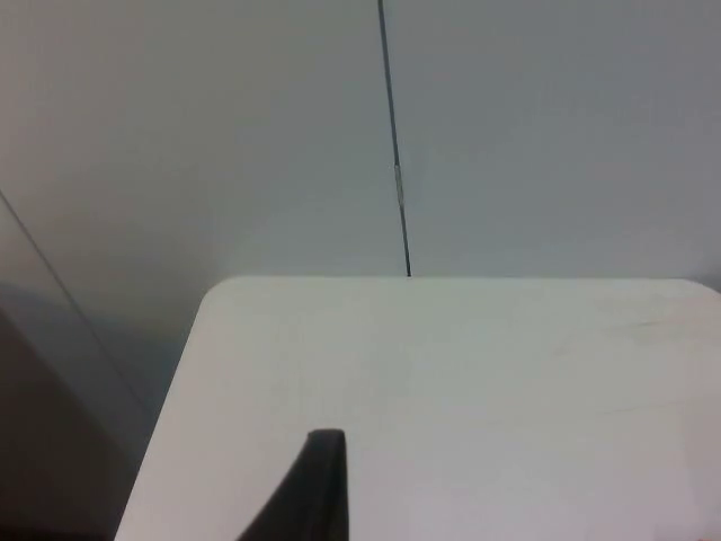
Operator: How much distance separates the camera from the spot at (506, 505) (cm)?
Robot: Estimated at 54.3 cm.
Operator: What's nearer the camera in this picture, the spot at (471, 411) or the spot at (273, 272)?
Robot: The spot at (471, 411) is in front.
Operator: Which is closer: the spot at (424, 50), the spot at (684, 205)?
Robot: Pretty sure it's the spot at (424, 50).
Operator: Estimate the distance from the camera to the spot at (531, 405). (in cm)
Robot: Roughly 60.3 cm.
